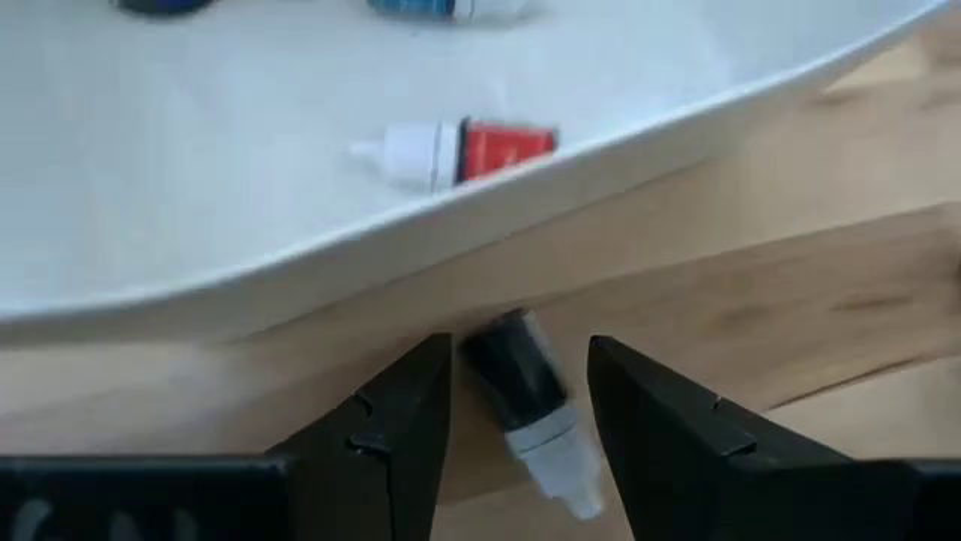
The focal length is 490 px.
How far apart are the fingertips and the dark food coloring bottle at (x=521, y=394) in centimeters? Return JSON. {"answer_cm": 0.8}
